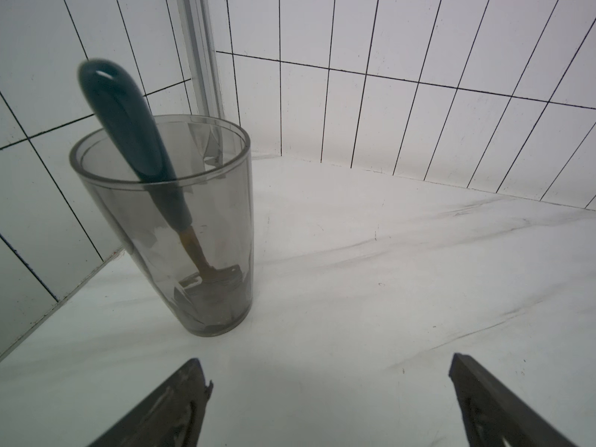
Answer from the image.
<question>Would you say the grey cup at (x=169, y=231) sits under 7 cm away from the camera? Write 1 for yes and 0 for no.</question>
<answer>0</answer>
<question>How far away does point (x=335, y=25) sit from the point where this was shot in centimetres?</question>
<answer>31.2</answer>
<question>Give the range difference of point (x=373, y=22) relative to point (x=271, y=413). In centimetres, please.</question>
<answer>13.7</answer>
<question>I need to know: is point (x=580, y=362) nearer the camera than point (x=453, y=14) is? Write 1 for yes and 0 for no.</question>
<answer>1</answer>
